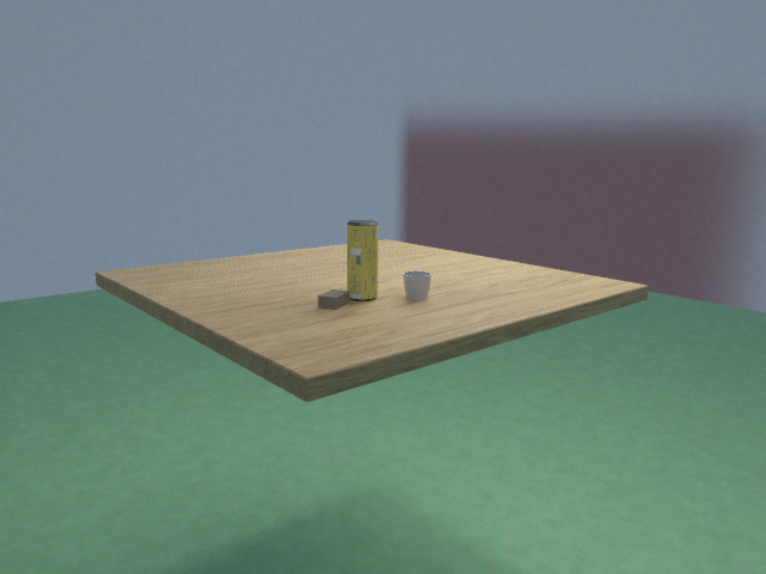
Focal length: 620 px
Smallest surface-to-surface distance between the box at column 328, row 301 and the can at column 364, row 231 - 0.013 m
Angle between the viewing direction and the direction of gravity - 77°
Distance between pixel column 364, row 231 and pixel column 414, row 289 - 0.132 m
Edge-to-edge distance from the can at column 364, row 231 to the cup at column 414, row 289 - 0.044 m
